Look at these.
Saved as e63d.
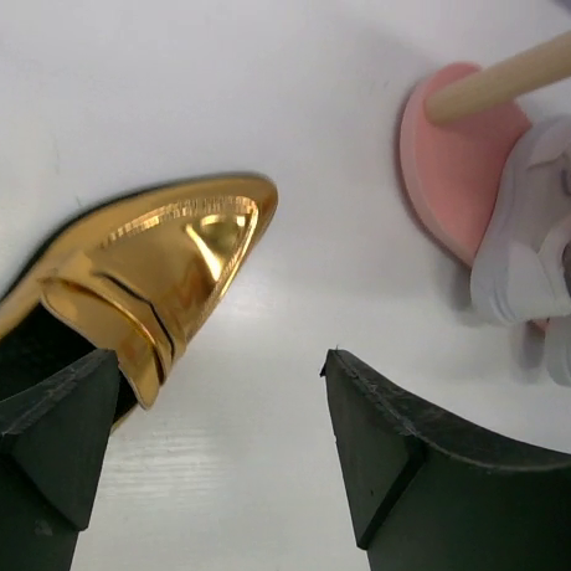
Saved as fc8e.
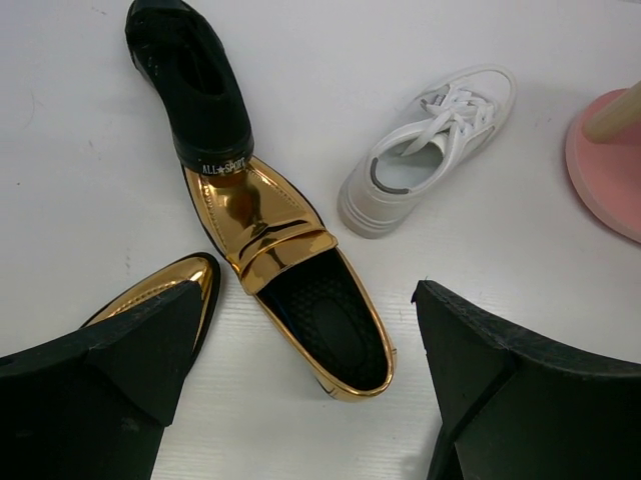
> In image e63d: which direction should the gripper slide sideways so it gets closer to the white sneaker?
Right.
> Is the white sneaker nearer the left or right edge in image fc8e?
Right.
